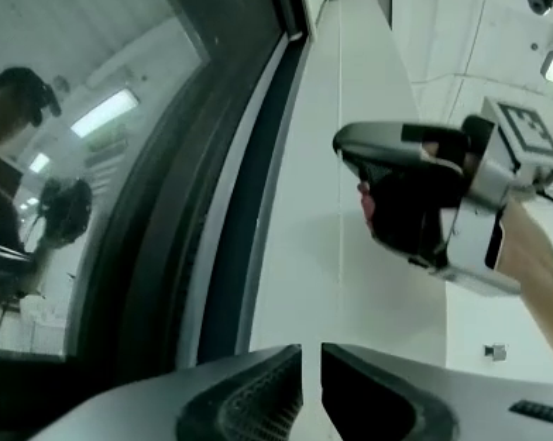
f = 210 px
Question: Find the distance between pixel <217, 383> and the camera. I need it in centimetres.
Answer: 6.3 centimetres

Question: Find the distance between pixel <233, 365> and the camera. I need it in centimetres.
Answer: 7.7 centimetres

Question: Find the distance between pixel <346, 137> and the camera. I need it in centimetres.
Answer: 17.3 centimetres

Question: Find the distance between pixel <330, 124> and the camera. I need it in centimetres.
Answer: 35.8 centimetres

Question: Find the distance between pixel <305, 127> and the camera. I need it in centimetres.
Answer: 36.6 centimetres

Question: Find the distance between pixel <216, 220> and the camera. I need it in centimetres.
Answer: 25.9 centimetres

